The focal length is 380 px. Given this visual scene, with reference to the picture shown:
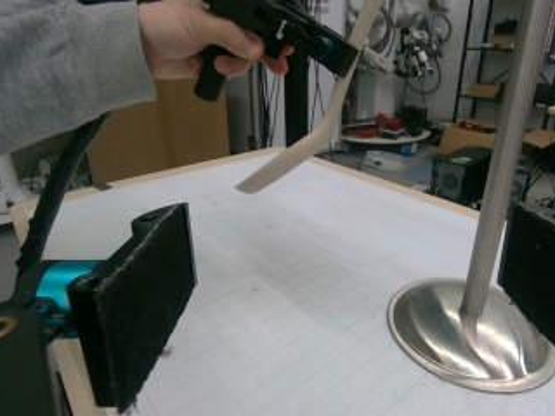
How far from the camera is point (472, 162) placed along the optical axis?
170.7 cm

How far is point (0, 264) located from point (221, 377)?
6.267 ft

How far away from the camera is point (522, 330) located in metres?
0.315

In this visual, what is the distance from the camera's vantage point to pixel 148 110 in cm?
206.8

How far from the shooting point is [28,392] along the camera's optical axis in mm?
47

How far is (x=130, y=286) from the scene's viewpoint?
2.76 inches

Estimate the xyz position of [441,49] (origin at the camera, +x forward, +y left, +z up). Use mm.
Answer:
(3296, -1488, 1440)

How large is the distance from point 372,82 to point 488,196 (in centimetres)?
325.5

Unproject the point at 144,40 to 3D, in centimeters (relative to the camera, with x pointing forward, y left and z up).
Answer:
(32.3, 11.0, 14.0)

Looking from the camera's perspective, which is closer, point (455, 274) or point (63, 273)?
point (63, 273)

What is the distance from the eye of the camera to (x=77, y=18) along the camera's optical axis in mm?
309

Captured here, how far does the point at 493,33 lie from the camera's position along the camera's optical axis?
9.612ft

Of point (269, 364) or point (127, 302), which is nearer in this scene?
point (127, 302)

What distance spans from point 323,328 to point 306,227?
203 mm

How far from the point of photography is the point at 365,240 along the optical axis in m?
0.493

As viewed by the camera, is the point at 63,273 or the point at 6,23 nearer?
the point at 63,273

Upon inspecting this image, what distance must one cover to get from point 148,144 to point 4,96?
1904 mm

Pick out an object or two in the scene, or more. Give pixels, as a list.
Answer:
- spoon (304, 151)
